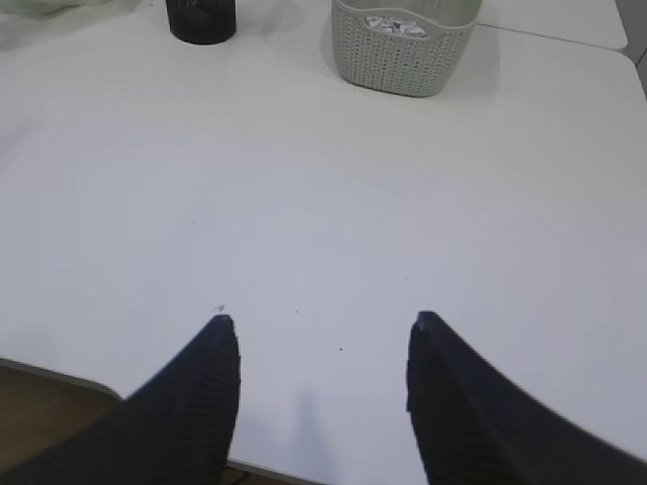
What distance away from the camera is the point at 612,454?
6.6 centimetres

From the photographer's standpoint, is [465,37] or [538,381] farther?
[465,37]

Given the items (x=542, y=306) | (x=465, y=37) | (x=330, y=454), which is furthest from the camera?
(x=465, y=37)

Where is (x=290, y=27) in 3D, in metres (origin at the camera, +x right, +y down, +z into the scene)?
(-0.043, -0.244, 0.624)

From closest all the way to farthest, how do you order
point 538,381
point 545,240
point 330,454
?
point 330,454, point 538,381, point 545,240

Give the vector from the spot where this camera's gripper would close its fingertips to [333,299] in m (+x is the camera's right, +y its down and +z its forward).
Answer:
(0.007, 0.034, 0.261)

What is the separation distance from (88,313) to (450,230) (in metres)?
0.295

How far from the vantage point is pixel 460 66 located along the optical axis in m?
0.602

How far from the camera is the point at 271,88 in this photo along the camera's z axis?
0.543 m

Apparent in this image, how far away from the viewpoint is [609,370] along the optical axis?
0.363m

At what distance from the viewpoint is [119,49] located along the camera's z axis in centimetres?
56.5

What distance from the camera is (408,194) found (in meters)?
0.459

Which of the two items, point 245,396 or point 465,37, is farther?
point 465,37

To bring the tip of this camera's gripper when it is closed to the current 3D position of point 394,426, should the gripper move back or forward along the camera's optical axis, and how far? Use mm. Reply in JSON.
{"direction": "forward", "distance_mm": 205}

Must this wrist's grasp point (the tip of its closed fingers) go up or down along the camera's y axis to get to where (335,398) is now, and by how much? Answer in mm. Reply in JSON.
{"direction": "down", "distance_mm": 93}

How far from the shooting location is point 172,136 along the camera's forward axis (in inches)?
18.93

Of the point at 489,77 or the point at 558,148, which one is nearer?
the point at 558,148

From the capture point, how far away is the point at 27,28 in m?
0.576

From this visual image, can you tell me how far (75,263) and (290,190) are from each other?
0.184m

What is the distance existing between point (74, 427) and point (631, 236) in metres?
0.468

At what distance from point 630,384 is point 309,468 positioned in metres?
0.235

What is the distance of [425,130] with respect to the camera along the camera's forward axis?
519 millimetres

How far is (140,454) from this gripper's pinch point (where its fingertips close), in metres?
0.061

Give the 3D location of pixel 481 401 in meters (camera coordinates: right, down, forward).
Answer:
(0.025, 0.029, 0.080)

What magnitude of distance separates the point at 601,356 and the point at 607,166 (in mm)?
221

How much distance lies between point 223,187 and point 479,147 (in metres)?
0.261

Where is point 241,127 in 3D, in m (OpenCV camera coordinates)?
(-0.084, -0.095, 0.498)
